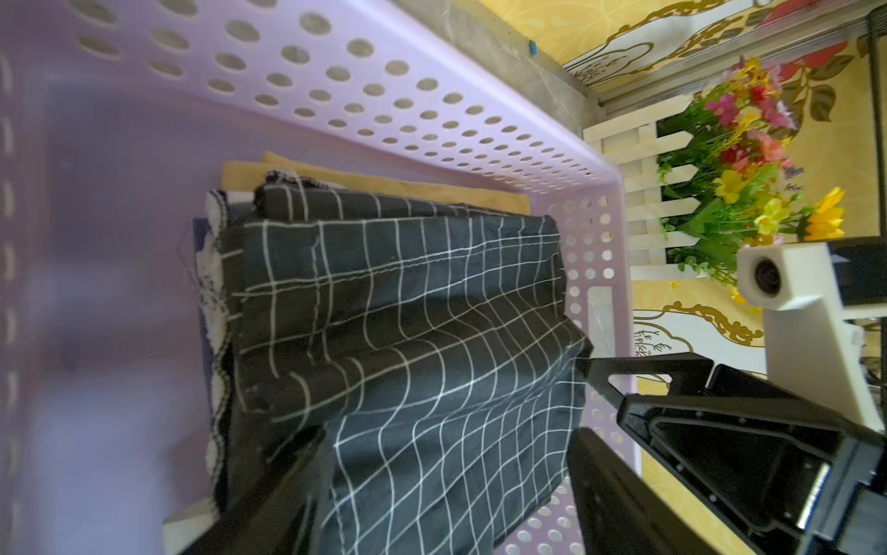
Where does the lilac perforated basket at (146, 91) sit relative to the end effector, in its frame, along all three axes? In the end effector's own frame, reaching the lilac perforated basket takes a move of 4.1 inches left, 3.6 inches up and 2.3 inches forward.
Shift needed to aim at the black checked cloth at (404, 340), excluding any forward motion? To aim the arm at the black checked cloth, jog it 0.6 inches left and 0.4 inches up.
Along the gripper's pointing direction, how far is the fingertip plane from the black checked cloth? Only counting the approach direction, the black checked cloth is forward of the fingertip plane by 1.4 inches.
